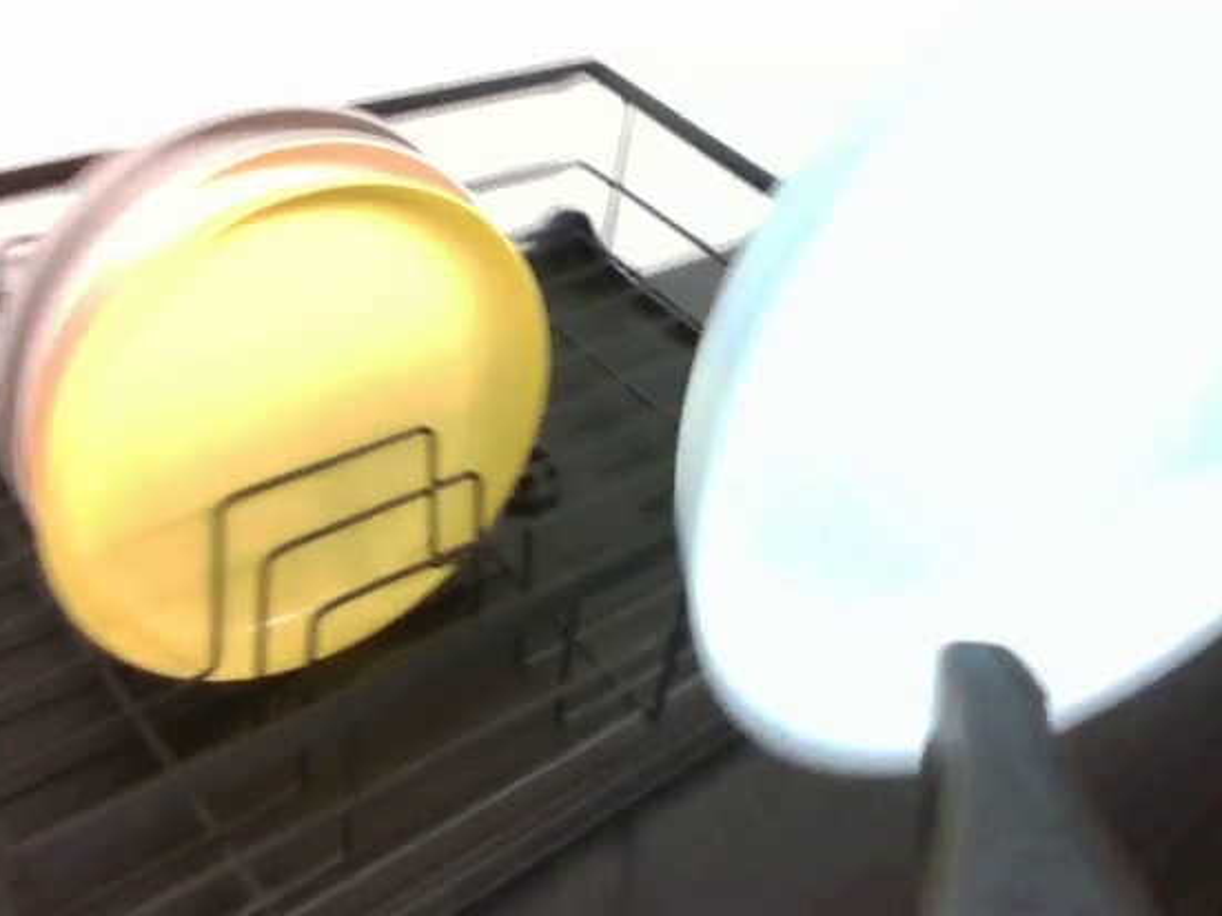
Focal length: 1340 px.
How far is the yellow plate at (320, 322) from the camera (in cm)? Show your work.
Actual size ~ 19.0 cm
Edges: (99, 642), (469, 208)
Size in pixels = sqrt((469 - 99)**2 + (642 - 208)**2) = 570 px
Distance from the camera = focal length * actual size / size in pixels = 1340 * 19.0 / 570 = 44.7 cm
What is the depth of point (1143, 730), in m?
0.577
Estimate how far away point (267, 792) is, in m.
0.488
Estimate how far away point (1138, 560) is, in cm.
34.8
